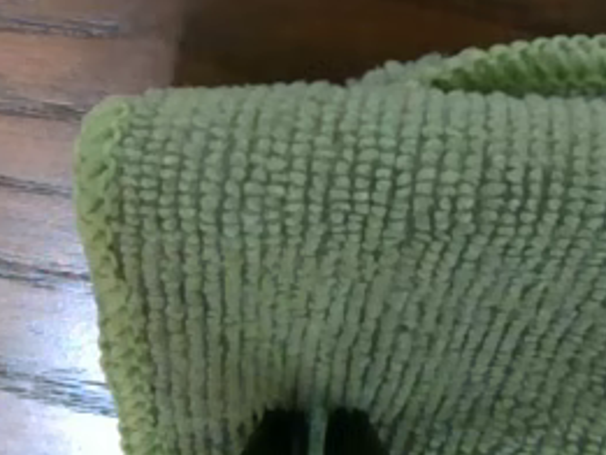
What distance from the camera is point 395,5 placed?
3.36 inches

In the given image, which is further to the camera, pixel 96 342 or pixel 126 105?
pixel 96 342

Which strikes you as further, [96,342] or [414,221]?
[96,342]

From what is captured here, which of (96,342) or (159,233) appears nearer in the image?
(159,233)

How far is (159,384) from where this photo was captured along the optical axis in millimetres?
87

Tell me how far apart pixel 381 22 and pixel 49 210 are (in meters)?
0.05

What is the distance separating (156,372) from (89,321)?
0.060 feet

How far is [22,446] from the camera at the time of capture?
0.347 feet

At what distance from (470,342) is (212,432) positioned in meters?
0.03

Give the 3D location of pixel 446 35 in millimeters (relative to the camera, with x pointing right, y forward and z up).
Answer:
(17, 86, 22)

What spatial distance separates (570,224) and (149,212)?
0.136ft

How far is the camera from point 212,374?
8.6 cm

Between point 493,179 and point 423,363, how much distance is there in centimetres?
2.3

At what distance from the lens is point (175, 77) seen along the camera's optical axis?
0.09 m

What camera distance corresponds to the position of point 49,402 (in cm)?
10.3

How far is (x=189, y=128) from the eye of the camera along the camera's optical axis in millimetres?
74

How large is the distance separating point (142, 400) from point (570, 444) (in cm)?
4.9

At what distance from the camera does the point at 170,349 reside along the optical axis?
8.4cm

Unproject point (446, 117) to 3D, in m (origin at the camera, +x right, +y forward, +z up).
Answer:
(0.014, 0.073, 0.011)

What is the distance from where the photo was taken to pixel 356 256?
0.08 metres

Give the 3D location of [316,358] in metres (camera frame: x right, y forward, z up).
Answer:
(0.002, 0.084, -0.014)
